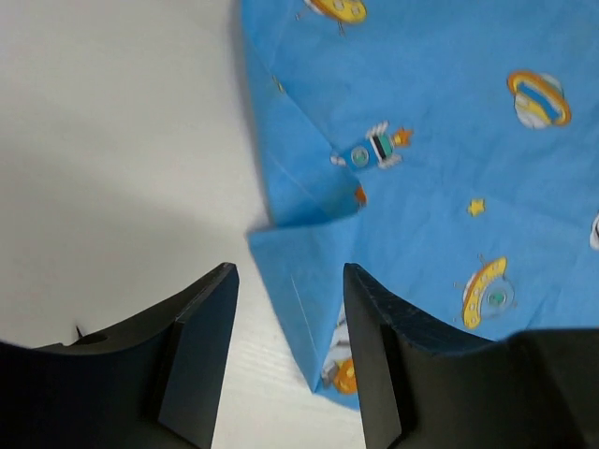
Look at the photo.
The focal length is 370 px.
Distance the end effector must still advance to come level with the cloth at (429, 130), in centimeters?
11.4 cm.
How far do the fingertips need to slide left or right to match up with the cloth, in centimeters?
Right 8.7 cm.
